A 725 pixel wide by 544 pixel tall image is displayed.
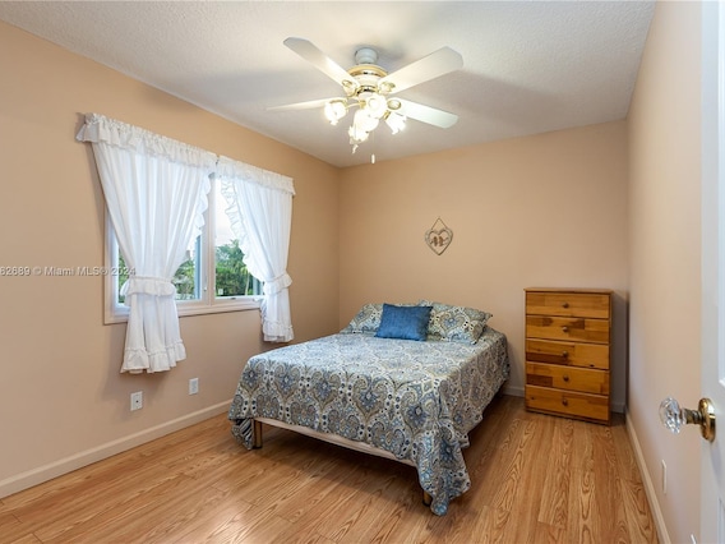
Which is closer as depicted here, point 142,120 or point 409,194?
point 142,120

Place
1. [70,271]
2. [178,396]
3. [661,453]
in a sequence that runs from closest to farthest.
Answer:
1. [661,453]
2. [70,271]
3. [178,396]

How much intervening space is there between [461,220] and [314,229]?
165 centimetres

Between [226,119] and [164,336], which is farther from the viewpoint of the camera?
[226,119]

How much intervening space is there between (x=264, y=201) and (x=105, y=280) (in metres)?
1.44

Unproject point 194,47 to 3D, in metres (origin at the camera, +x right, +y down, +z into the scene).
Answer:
(-1.00, -1.34, 2.22)

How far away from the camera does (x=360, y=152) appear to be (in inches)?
158

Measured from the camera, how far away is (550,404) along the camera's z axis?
296cm

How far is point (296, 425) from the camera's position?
7.70 feet

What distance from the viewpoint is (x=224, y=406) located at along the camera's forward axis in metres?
3.22

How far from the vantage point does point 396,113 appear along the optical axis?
2.13 m

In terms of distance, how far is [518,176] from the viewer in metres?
3.49

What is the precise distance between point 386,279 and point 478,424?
2.02 m

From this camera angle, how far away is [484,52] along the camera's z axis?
84.5 inches

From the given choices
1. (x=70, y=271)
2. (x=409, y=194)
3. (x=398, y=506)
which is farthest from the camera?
(x=409, y=194)

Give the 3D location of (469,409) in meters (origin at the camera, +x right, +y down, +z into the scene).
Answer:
(0.70, 0.90, 2.34)

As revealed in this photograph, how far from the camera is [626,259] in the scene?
299 cm

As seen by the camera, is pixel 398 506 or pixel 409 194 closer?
pixel 398 506

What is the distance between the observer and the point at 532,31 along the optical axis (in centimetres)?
194

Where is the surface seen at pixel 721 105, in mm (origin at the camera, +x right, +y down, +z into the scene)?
(608, -281, 581)

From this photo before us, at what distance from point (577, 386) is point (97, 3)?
156 inches

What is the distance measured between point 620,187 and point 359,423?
9.61ft

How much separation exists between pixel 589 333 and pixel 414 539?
6.86ft
